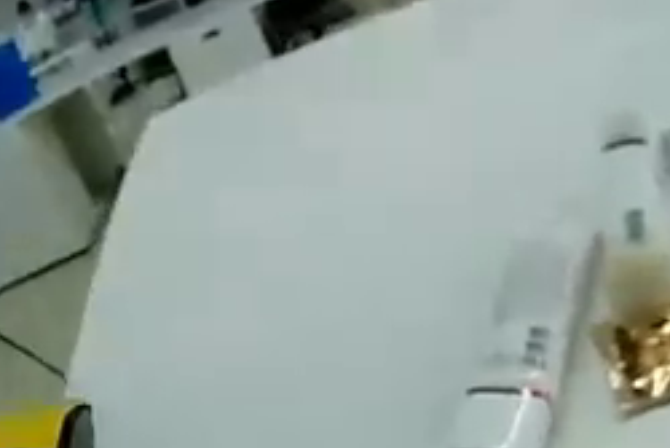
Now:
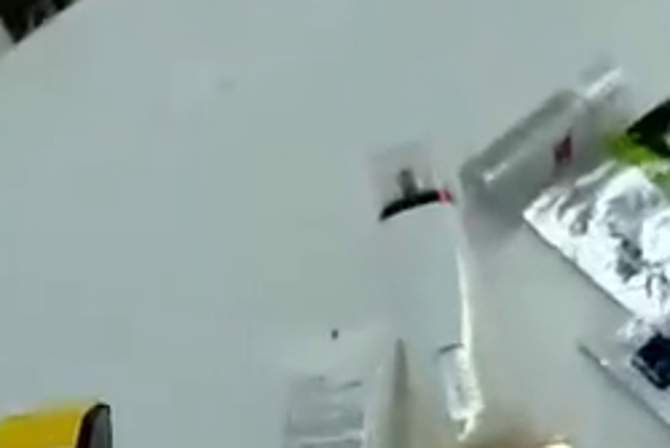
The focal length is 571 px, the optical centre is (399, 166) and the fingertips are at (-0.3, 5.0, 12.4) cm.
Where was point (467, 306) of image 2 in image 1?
[649, 205]
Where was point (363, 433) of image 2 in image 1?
[563, 271]
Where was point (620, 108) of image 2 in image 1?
out of view
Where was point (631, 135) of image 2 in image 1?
out of view
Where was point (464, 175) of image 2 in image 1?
[661, 136]
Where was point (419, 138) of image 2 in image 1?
[634, 110]
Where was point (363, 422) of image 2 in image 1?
[565, 265]
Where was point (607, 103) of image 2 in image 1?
out of view
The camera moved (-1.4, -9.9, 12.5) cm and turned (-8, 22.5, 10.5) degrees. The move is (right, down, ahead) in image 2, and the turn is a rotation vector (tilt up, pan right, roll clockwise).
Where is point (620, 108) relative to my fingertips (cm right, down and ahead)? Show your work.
Match in image 1: out of view, so can't triangulate
Estimated depth ≈ 32.0 cm
Right of the camera ≈ 13.1 cm
Down from the camera ≈ -3.4 cm
From the fingertips = (right, down, depth) - fingertips = (13.1, -3.4, 32.0) - (-0.3, 5.0, 12.4) = (13.4, -8.4, 19.6) cm
Between the fingers? no
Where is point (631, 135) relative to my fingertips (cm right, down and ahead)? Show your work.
Match in image 1: out of view, so can't triangulate
Estimated depth ≈ 30.5 cm
Right of the camera ≈ 13.1 cm
Down from the camera ≈ -1.7 cm
From the fingertips = (right, down, depth) - fingertips = (13.1, -1.7, 30.5) - (-0.3, 5.0, 12.4) = (13.4, -6.7, 18.1) cm
Between the fingers? no
